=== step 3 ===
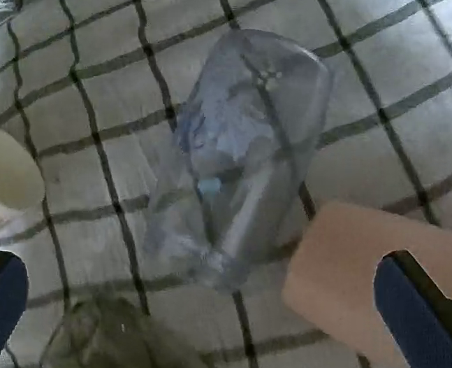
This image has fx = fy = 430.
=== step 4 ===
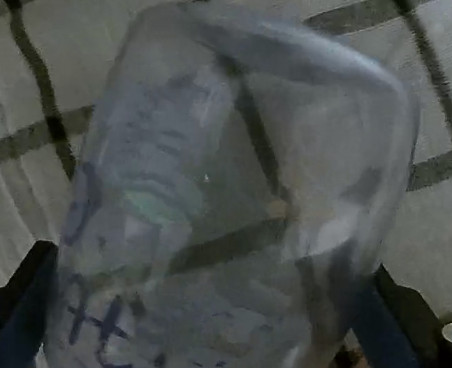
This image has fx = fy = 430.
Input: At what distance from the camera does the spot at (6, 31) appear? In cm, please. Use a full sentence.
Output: Seen from the camera, the spot at (6, 31) lies at a depth of 13.5 cm.
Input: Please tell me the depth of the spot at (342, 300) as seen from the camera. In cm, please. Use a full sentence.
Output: The spot at (342, 300) lies at roughly 9.1 cm from the camera.
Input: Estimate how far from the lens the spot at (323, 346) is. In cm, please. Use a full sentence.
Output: From where the picture was taken, the spot at (323, 346) is about 9.1 cm away.
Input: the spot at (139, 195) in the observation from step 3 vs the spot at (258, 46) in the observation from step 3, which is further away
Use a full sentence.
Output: Comparing how far the spot at (139, 195) in the observation from step 3 and the spot at (258, 46) in the observation from step 3 are from the camera, the farther is the spot at (139, 195) in the observation from step 3.
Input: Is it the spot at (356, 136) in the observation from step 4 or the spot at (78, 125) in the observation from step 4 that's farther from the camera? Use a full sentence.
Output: Of the spot at (356, 136) in the observation from step 4 and the spot at (78, 125) in the observation from step 4, the one sitting further away is the spot at (78, 125) in the observation from step 4.
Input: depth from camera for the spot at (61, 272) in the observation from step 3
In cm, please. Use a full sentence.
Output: Looking through the camera, the spot at (61, 272) in the observation from step 3 is about 28.1 cm away.
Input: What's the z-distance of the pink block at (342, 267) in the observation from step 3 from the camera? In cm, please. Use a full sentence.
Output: The pink block at (342, 267) in the observation from step 3 is at a depth of 17.6 cm.
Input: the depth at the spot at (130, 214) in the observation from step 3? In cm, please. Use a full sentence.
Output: The camera sees the spot at (130, 214) in the observation from step 3 at a depth of 27.3 cm.
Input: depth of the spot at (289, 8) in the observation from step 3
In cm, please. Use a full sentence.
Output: The spot at (289, 8) in the observation from step 3 is at a depth of 26.9 cm.
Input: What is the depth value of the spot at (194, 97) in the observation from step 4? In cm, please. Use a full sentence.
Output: The spot at (194, 97) in the observation from step 4 is at a depth of 8.5 cm.
